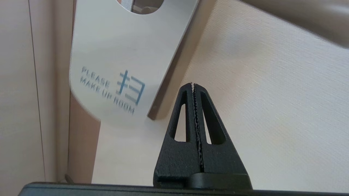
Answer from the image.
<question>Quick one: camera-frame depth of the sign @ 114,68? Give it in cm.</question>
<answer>14.3</answer>
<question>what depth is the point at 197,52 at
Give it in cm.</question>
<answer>15.4</answer>
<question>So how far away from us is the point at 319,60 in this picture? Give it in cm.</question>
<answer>11.0</answer>
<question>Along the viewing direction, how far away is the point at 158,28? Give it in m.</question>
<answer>0.132</answer>
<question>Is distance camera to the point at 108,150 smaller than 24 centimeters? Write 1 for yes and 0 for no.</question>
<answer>0</answer>
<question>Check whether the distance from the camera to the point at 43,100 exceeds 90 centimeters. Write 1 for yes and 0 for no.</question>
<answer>0</answer>
